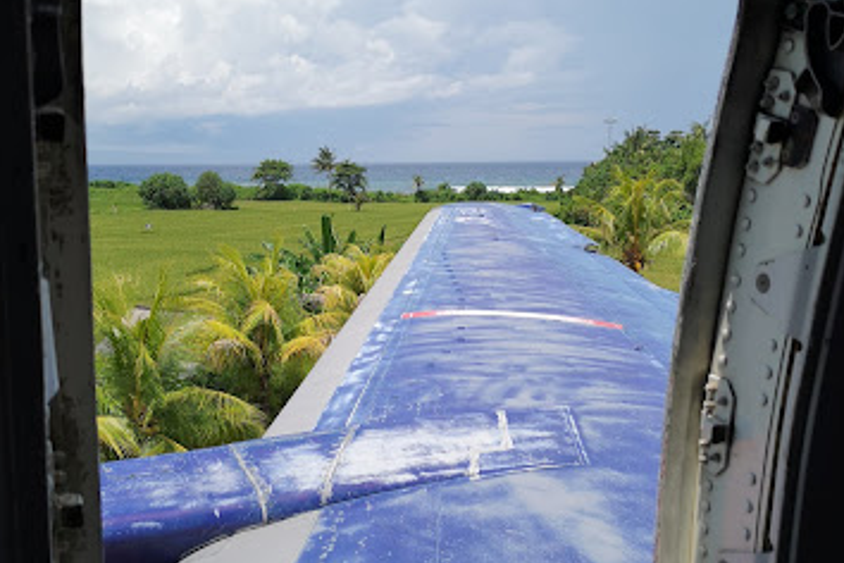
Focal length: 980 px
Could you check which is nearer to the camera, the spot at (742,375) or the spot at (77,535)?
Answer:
the spot at (77,535)
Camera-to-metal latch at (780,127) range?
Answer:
about 80.1 cm
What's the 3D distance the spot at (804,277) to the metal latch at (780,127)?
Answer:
about 12.7 cm
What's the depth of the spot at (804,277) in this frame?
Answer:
about 77.1 cm
